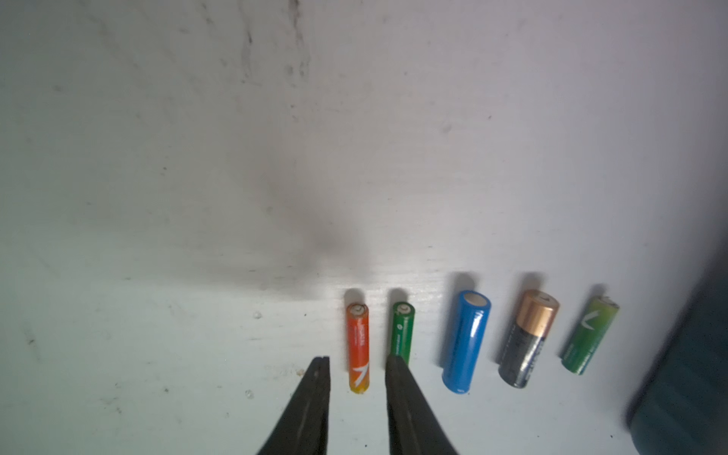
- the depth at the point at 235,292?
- Around 4.2 inches.
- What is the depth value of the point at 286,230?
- About 4.0 inches.
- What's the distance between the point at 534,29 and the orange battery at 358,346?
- Close to 5.2 inches.
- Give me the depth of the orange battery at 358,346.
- It's roughly 4.5 inches from the lens.
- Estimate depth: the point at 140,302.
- Somewhere near 4.1 inches.
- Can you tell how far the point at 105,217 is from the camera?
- It's about 3.6 inches away.
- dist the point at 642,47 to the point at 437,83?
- Estimated: 3.2 inches.
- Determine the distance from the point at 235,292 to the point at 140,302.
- It comes to 1.5 inches.
